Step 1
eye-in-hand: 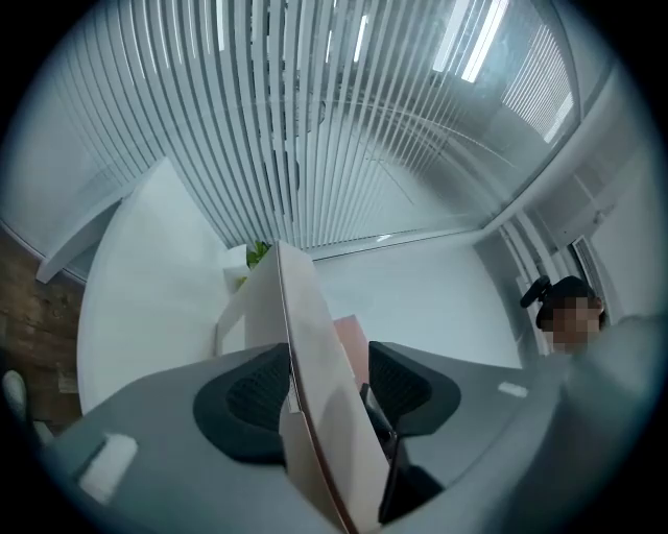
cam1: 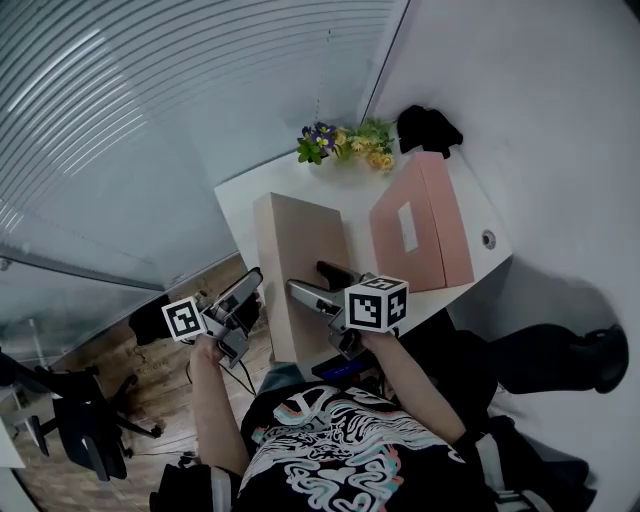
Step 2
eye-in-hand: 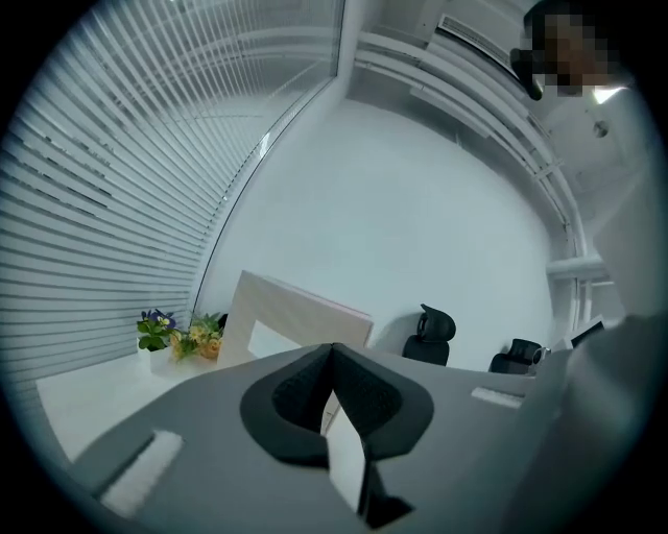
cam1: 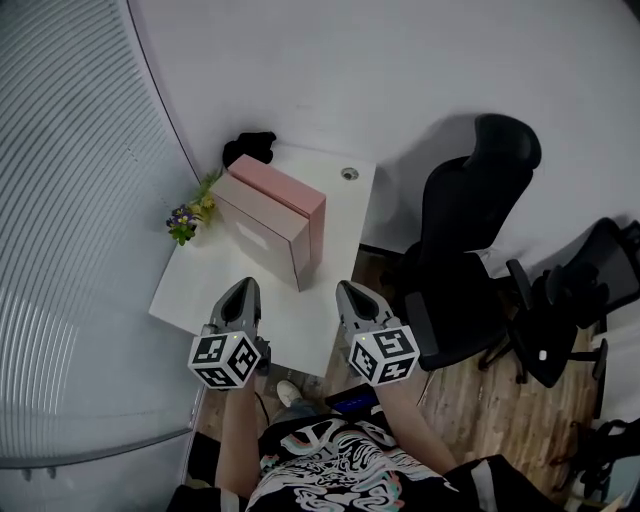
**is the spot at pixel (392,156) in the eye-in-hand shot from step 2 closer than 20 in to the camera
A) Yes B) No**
B)

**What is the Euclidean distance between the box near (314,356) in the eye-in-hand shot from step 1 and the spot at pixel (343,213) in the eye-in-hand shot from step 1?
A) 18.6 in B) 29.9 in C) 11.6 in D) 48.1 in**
A)

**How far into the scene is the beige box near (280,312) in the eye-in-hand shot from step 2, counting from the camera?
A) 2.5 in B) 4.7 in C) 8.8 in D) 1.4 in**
C)

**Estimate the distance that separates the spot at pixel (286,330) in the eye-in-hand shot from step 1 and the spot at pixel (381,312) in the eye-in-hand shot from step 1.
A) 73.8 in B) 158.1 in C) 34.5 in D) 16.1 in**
C)

